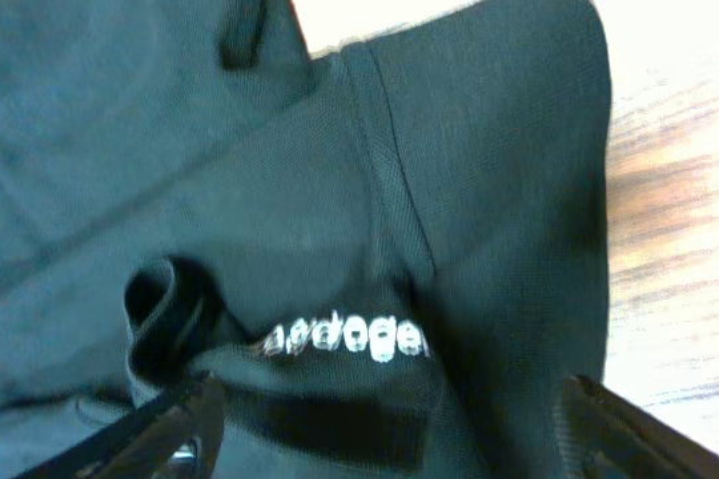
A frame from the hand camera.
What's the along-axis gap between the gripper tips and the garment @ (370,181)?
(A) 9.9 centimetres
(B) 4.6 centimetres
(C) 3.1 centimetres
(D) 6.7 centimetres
(D)

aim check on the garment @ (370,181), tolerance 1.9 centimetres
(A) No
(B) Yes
(A)

